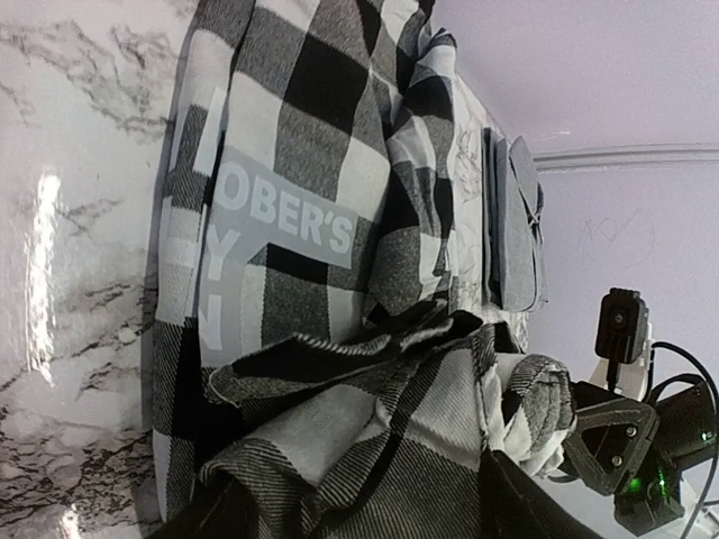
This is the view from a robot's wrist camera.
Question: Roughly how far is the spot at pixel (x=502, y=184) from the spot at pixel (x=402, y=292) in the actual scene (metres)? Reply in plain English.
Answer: The segment joining the spot at pixel (x=502, y=184) and the spot at pixel (x=402, y=292) has a length of 0.288 metres.

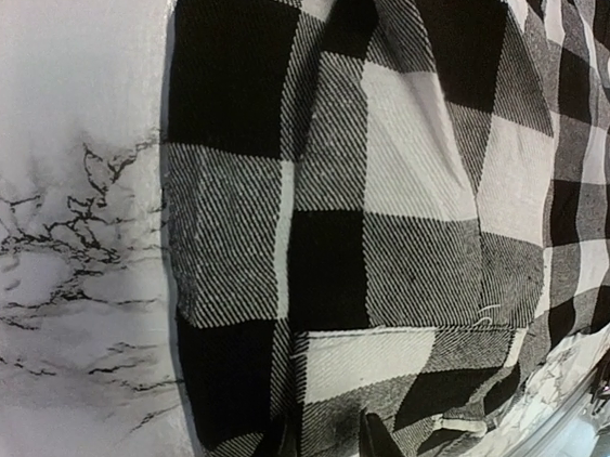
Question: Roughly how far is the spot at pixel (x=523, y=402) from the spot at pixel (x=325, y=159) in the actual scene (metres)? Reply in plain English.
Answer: The segment joining the spot at pixel (x=523, y=402) and the spot at pixel (x=325, y=159) has a length of 0.245 metres.

